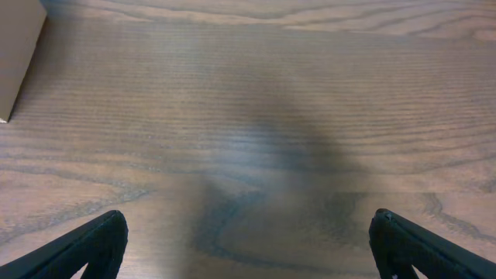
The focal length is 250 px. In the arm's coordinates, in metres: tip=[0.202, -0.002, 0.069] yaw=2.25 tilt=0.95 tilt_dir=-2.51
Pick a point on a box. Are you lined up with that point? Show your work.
Box: pixel (23, 14)
Where the gripper would land if lowered vertically: (237, 252)
Offset right in the image ≈ -0.199 m
Offset up in the image ≈ 0.190 m
Image right, in the arm's axes = (cos(yaw), sin(yaw)) = (cos(2.25), sin(2.25)) = (-0.628, 0.778)
Image up, in the arm's axes = (-sin(yaw), cos(yaw)) = (-0.778, -0.628)
Move = offset right × image right + offset up × image up = -0.199 × (-0.628, 0.778) + 0.190 × (-0.778, -0.628) = (-0.023, -0.274) m
Goal = tip + move = (0.202, -0.002) + (-0.023, -0.274) = (0.179, -0.276) m
Distance to move = √((-0.023)² + (-0.274)²) = 0.275 m
Lined up (within 0.02 m)? 0.275 ≥ 0.02, so no
